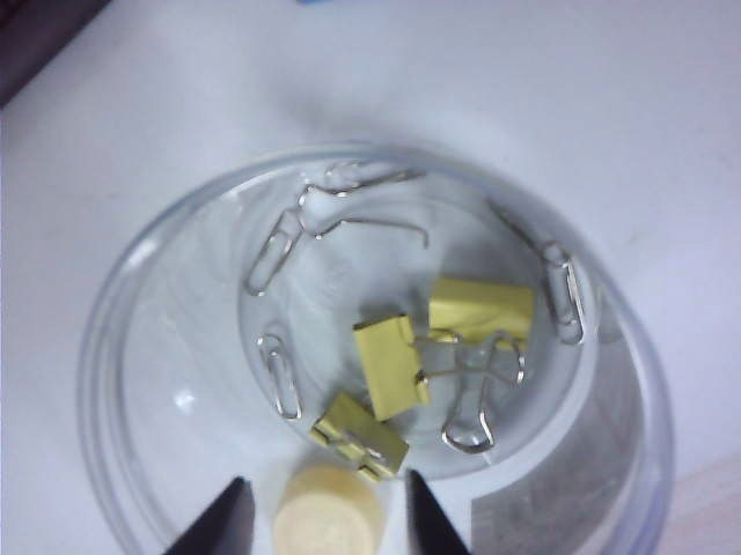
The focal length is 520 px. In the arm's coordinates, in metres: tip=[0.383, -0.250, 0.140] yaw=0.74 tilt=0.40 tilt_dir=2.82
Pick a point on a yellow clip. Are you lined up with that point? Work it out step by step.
Yellow clip: pixel (345, 428)
Going straight down, the gripper lands at: (379, 397)
Gap right in the picture ≈ -0.011 m
Gap up in the picture ≈ -0.012 m
Picture right, in the arm's axes = (cos(yaw), sin(yaw)) = (cos(0.74), sin(0.74)) = (0.738, 0.674)
Picture up, in the arm's axes = (-sin(yaw), cos(yaw)) = (-0.674, 0.738)
Move = gap right × picture right + gap up × picture up = -0.011 × (0.738, 0.674) + (-0.012) × (-0.674, 0.738) = (0.000, -0.016) m
New position = tip + move = (0.383, -0.250) + (0.000, -0.016) = (0.383, -0.266) m
Distance to move = √(0.000² + (-0.016)²) = 0.016 m
Lined up (within 0.02 m)? 0.016 < 0.02, so yes
